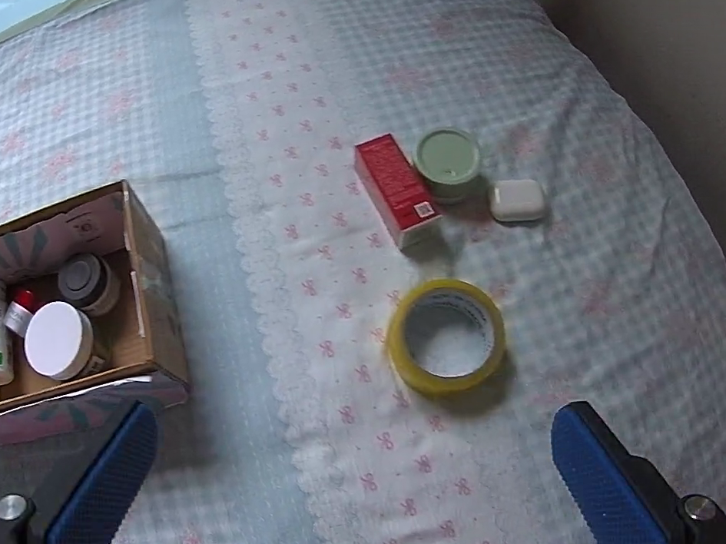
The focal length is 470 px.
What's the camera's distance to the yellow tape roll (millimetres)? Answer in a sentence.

The yellow tape roll lies at roughly 404 mm from the camera.

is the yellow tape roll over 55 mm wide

yes

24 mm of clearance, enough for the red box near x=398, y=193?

no

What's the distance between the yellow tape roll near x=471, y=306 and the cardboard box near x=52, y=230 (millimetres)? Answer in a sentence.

The estimated distance from the cardboard box near x=52, y=230 to the yellow tape roll near x=471, y=306 is 389 mm.

